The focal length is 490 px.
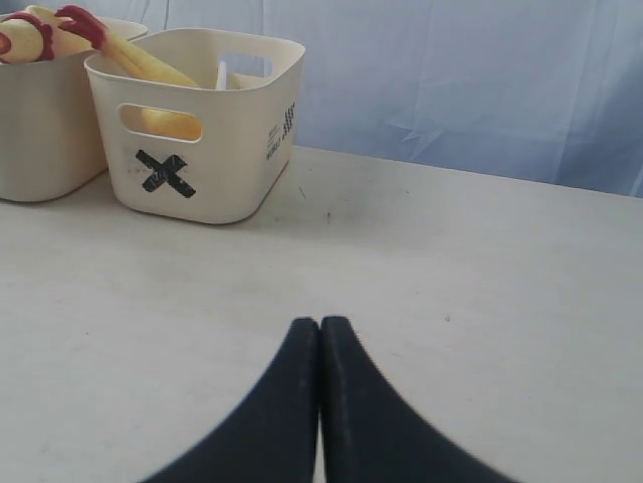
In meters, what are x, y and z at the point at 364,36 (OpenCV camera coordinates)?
(0.065, -0.268, 0.724)

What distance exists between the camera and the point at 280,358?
0.095m

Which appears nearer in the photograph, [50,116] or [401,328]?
[401,328]

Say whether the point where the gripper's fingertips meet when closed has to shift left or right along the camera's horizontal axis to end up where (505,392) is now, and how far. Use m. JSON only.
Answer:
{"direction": "right", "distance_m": 0.131}

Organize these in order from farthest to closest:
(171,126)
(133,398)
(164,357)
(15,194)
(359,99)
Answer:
(359,99), (15,194), (171,126), (164,357), (133,398)

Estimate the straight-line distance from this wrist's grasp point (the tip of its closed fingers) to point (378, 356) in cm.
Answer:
26.1

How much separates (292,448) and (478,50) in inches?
28.37

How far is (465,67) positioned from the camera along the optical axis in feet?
2.335

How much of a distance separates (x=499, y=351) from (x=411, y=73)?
47.2 centimetres

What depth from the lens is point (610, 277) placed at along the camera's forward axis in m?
0.487

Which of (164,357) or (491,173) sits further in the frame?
(491,173)

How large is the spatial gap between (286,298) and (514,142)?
0.497 m

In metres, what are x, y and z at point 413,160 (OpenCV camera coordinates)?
(0.151, -0.098, 0.800)

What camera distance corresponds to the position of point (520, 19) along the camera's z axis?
0.666 metres

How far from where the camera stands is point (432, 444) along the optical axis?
0.220 ft

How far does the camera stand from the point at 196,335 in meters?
0.369

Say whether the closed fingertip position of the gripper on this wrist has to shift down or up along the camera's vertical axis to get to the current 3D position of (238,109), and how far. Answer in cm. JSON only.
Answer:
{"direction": "up", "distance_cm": 12.9}

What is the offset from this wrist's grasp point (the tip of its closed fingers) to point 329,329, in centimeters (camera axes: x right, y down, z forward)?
(0.3, -0.8, -1.2)

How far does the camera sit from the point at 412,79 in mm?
738

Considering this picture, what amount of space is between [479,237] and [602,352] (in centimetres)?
16.7

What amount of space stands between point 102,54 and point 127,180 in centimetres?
11.7

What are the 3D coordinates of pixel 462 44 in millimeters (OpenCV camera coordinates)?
(200, -246, 698)

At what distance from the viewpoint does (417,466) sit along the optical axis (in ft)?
0.200

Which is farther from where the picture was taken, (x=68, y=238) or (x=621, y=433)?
(x=68, y=238)

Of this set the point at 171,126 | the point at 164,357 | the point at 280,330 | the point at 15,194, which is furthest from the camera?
the point at 15,194

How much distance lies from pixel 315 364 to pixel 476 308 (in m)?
0.362

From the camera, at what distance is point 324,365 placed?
0.308 feet
